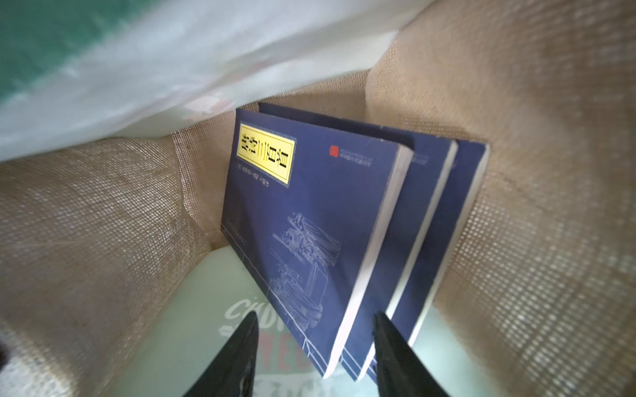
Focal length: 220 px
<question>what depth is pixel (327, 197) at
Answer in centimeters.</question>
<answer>Roughly 13.4 centimetres from the viewpoint.</answer>
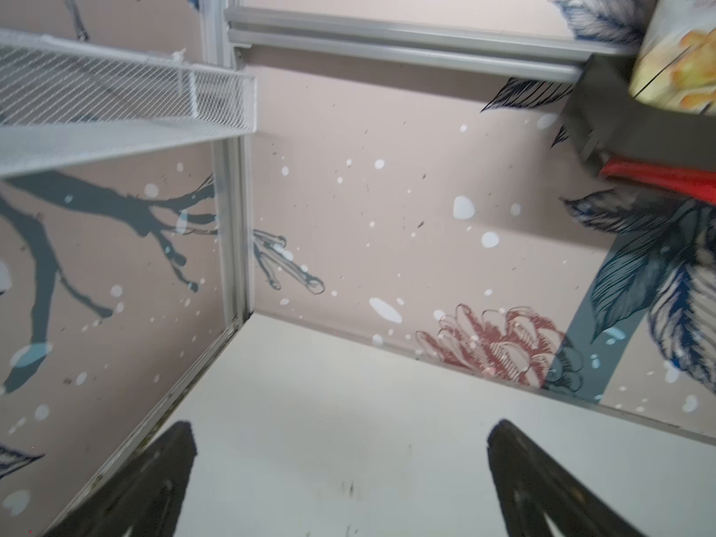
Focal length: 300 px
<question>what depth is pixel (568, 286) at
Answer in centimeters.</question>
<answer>Roughly 46.9 centimetres from the viewpoint.</answer>
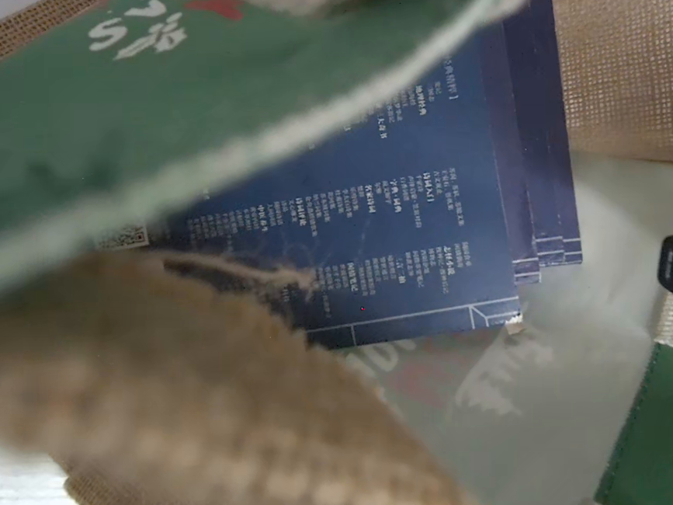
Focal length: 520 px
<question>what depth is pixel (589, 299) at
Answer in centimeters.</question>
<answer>Roughly 21.6 centimetres from the viewpoint.</answer>
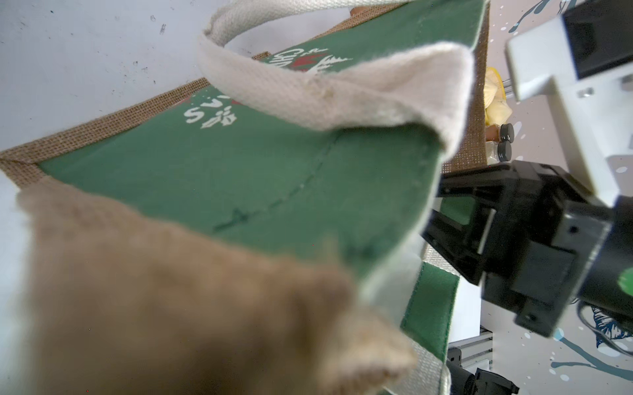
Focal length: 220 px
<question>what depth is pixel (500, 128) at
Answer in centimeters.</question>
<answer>Roughly 50.8 centimetres from the viewpoint.</answer>
